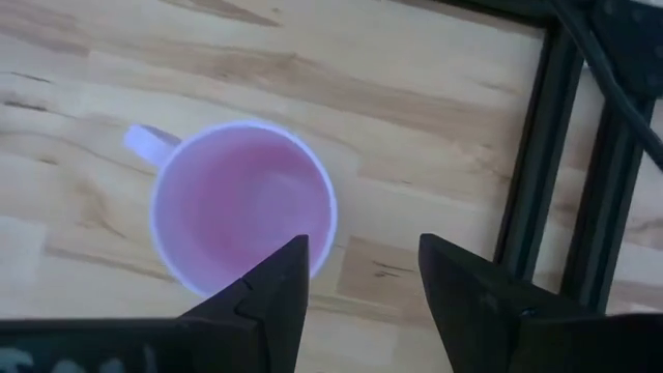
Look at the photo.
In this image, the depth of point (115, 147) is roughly 9.6 inches.
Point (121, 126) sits 9.6 inches from the camera.
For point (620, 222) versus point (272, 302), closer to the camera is point (272, 302).
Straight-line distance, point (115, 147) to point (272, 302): 9.4 inches.
